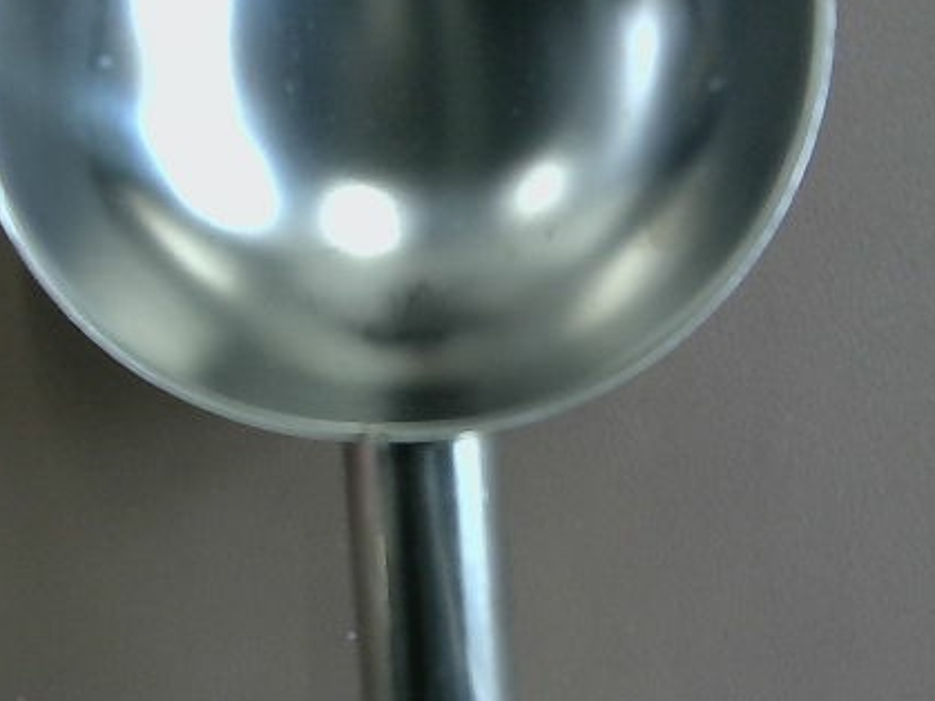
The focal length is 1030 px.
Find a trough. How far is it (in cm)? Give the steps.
Position in the image: (393, 81)
Edges: (39, 279), (739, 279)
Size in the image = 739 - 39 = 700 px
Real size ≈ 8.6 cm
Distance = focal length × real size / size in the image = 1030 × 8.6 / 700 = 12.7 cm
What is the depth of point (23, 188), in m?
0.124
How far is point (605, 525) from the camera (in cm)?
16.8
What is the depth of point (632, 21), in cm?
13.7
